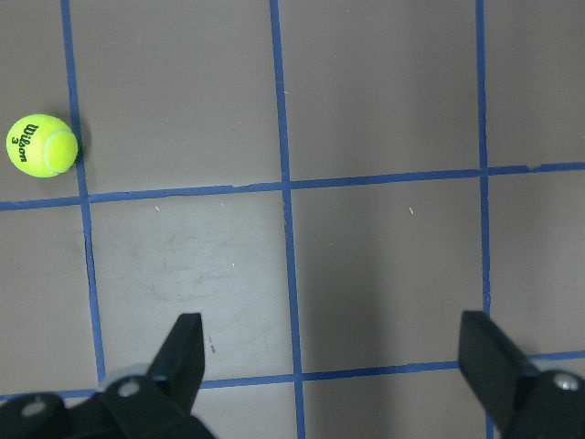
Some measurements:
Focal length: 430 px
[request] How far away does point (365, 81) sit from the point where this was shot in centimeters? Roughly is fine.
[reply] 50 cm.
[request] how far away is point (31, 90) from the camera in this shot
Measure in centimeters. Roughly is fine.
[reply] 49 cm.
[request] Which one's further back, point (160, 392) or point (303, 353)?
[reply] Point (303, 353).
